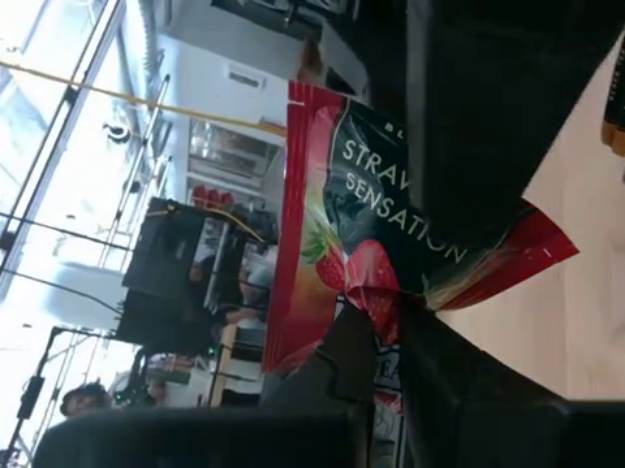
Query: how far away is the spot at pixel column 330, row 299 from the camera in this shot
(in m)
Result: 0.11 m
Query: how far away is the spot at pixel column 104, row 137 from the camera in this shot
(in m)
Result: 4.08 m
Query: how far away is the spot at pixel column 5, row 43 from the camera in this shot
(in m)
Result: 3.55 m
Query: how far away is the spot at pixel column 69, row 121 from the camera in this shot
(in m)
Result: 3.89 m
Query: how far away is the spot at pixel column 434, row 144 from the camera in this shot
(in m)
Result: 0.08 m
